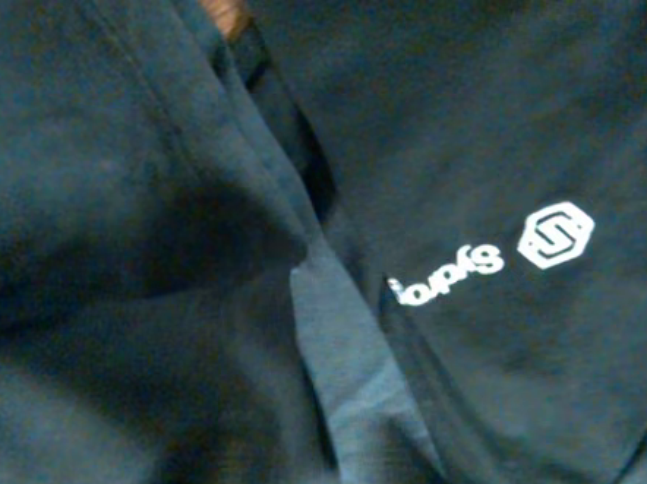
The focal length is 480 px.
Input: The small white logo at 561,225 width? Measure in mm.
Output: ~26 mm
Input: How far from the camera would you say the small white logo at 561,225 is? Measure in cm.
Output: ~16.4 cm
